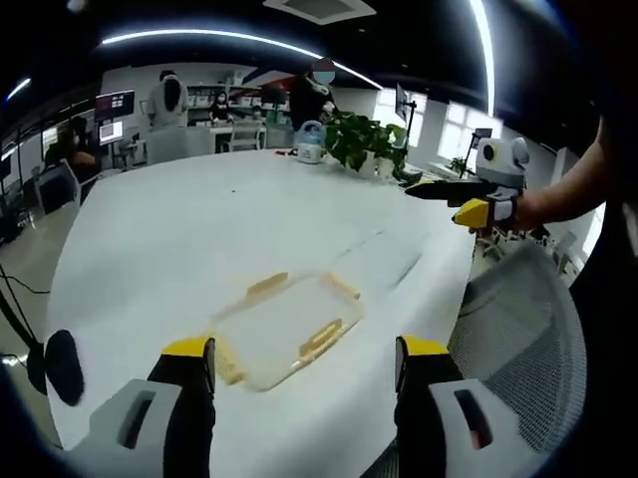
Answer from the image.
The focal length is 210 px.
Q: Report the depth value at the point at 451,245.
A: That's 475 mm.
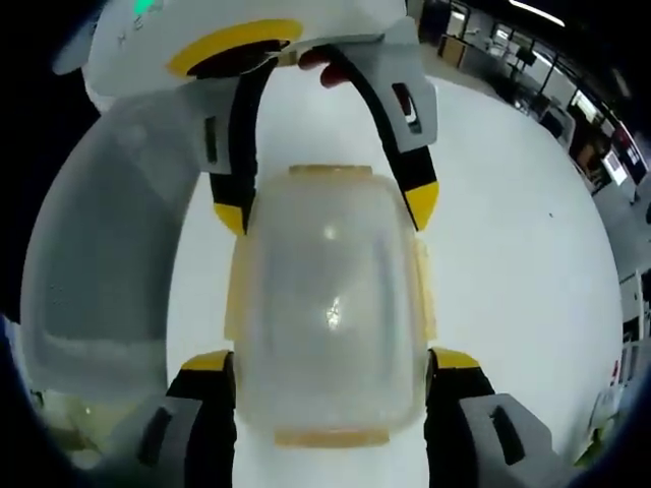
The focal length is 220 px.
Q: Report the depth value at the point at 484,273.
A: That's 194 mm.
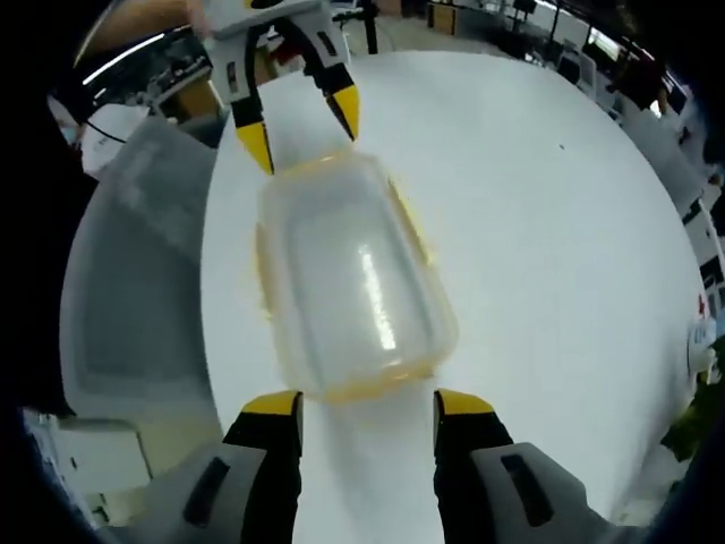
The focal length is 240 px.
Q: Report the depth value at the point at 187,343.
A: That's 220 mm.
